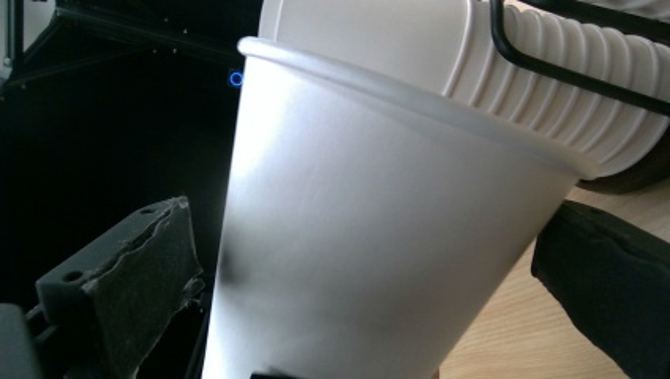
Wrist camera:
### Please tell me the depth of the spot at x=509, y=27 as seen from the camera.
About 17.7 cm

### Which is the closer of the two, the spot at x=41, y=123 or the spot at x=667, y=98?
The spot at x=667, y=98

### Pick the farther one: the spot at x=131, y=119 or the spot at x=536, y=215.
The spot at x=131, y=119

### Where along the depth axis is the spot at x=609, y=191, counting from the camera?
About 22.7 cm

### Let me know the depth of the spot at x=489, y=59.
About 17.6 cm

### Compute the norm of the vector from the spot at x=667, y=98 to the spot at x=536, y=215.
About 19.7 cm

